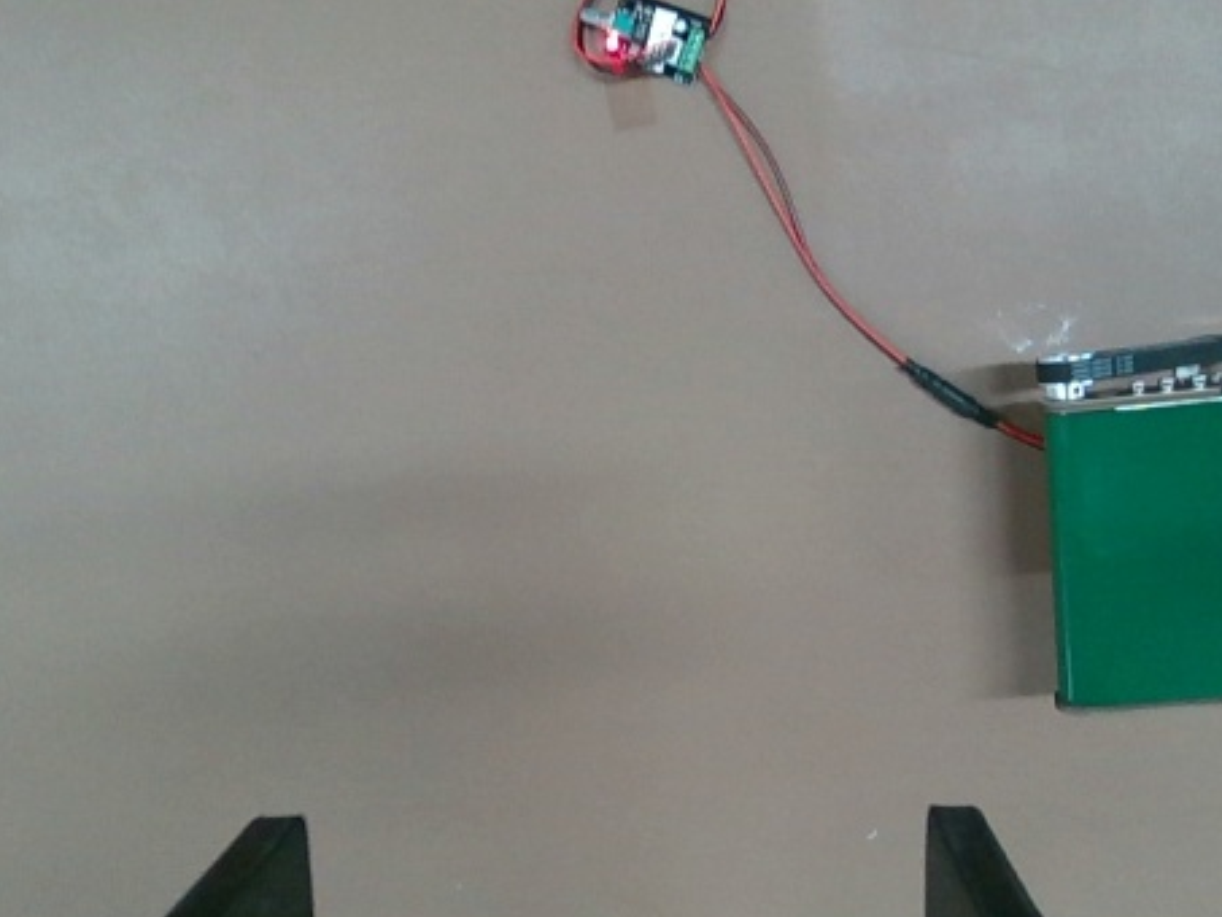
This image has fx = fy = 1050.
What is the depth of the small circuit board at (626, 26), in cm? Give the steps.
True size ≈ 6.4 cm
Edges: (584, 12), (702, 53)
Apparent size = √((702 - 584)² + (53 - 12)²) = 125 px
Distance = focal length · true size / apparent size = 1050 · 6.4 / 125 = 53.8 cm
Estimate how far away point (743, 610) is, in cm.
59.3
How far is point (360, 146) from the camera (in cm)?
56.3
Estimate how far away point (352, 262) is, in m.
0.574
